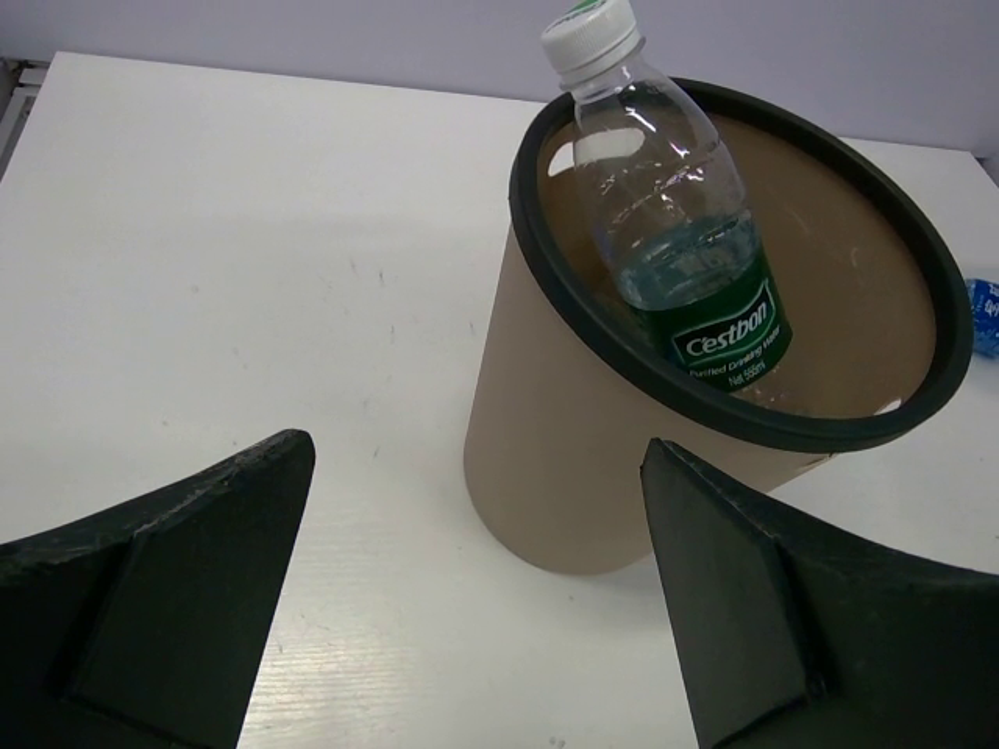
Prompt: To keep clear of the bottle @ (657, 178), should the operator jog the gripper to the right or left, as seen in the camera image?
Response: Left.

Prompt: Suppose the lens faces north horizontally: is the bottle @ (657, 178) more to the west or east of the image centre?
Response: East.

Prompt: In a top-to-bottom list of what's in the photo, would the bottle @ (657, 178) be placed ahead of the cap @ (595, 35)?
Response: No.

